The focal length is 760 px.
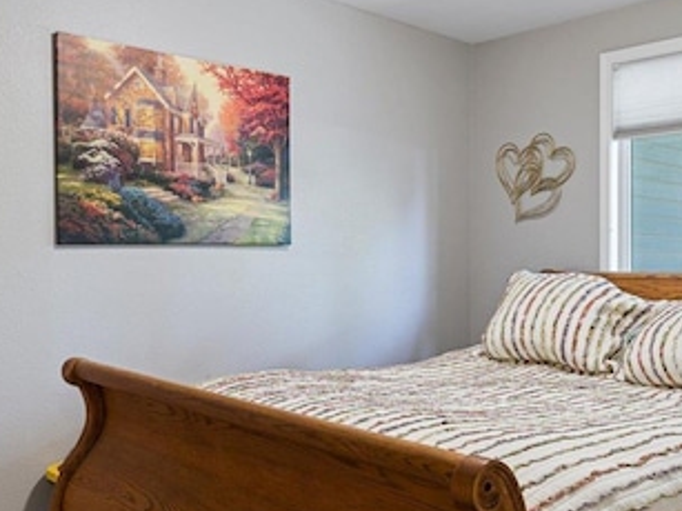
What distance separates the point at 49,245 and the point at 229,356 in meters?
0.85

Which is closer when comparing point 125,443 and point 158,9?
point 125,443

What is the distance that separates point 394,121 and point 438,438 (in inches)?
98.6

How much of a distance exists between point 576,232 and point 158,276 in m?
2.01

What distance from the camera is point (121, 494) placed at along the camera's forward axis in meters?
2.14

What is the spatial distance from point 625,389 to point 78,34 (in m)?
2.30

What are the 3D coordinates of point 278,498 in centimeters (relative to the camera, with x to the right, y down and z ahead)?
(-12, 50, 158)

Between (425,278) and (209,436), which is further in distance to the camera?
(425,278)

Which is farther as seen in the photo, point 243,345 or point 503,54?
point 503,54

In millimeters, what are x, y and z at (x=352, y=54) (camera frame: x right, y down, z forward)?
(64, -976, 3714)

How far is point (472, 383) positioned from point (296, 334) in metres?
1.07

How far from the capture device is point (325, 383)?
98.1 inches

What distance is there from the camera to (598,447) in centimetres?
160

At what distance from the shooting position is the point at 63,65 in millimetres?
2831

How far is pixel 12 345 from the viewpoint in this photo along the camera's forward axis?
9.04 ft

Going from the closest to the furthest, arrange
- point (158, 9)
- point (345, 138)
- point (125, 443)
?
point (125, 443) → point (158, 9) → point (345, 138)

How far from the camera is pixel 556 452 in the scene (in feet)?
5.07

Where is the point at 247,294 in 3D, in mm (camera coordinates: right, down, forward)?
(-387, 167, 3322)

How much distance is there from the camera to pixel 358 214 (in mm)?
3731

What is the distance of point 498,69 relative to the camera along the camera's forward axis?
13.5ft

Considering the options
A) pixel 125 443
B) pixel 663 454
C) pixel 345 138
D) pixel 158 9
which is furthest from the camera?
pixel 345 138

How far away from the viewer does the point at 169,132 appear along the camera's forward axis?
3069mm

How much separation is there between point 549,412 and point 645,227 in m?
1.89
